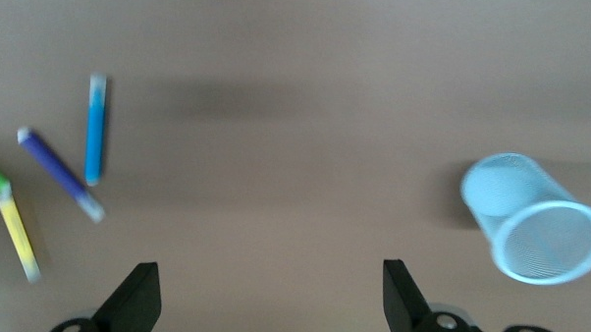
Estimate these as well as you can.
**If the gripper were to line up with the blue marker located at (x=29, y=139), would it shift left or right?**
Left!

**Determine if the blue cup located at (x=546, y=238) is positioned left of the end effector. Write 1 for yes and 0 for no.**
0

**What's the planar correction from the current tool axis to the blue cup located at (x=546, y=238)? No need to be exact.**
It's 26 cm to the right and 7 cm down in the gripper's frame.

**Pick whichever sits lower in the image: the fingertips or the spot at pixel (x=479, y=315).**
In the image, the spot at pixel (x=479, y=315) appears lower than the fingertips.

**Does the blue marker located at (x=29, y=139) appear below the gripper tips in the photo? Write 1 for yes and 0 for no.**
0.

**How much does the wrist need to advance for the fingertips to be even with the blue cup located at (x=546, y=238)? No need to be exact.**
That'd be 20 cm.

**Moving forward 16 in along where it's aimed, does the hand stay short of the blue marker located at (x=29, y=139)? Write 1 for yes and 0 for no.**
0

